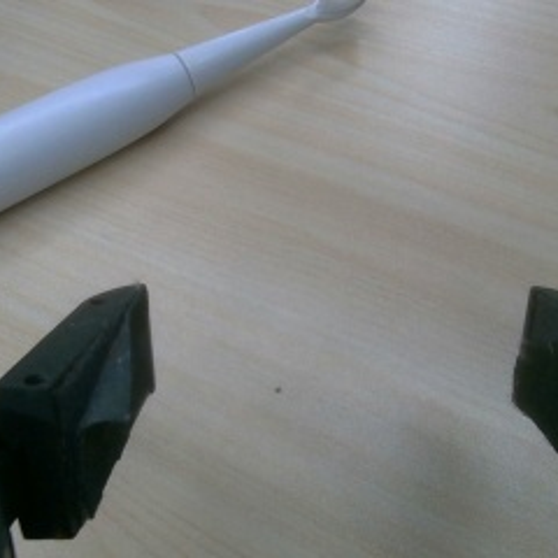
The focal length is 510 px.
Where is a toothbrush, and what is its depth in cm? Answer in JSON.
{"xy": [29, 133], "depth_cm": 15.6}
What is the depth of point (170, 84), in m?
0.169
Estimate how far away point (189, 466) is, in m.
0.127
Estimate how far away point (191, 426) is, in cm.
13.1
